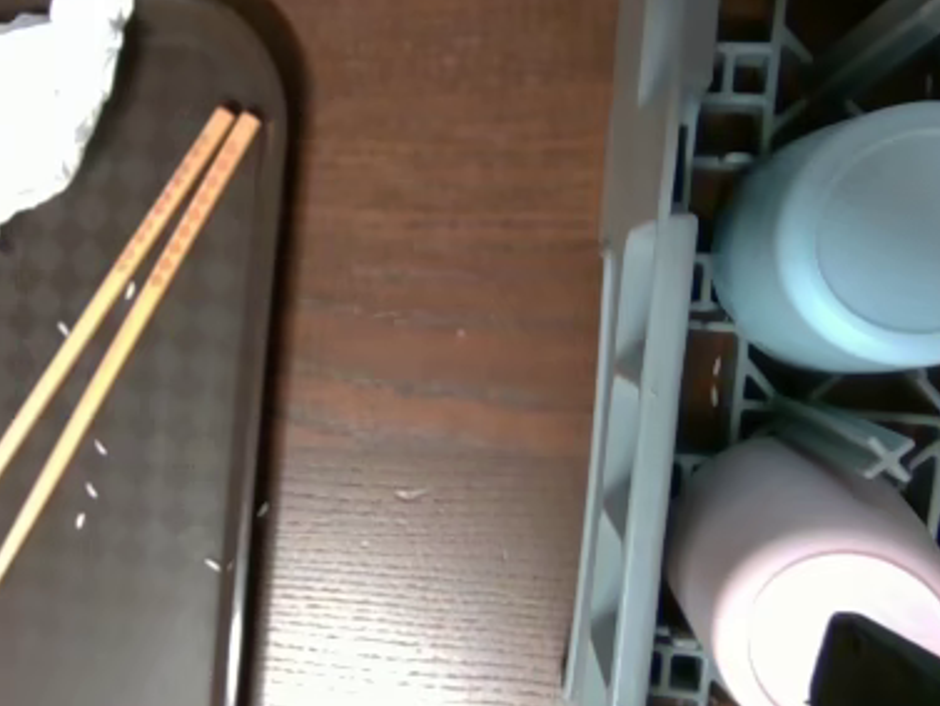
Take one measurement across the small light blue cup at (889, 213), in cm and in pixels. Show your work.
True size ≈ 5.6 cm
Edge pixels: (878, 111), (906, 366)
Apparent size = √((906 − 878)² + (366 − 111)²) = 257 px
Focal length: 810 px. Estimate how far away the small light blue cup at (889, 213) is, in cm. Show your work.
Depth = focal length × true size ÷ apparent size = 810 × 5.6 ÷ 257 = 17.6 cm
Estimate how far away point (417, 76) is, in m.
0.289
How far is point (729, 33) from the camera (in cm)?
26.4
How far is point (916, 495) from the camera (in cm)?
26.0
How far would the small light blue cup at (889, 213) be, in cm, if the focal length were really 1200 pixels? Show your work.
Depth = focal length × true size ÷ apparent size = 1200 × 5.6 ÷ 257 = 26.1 cm
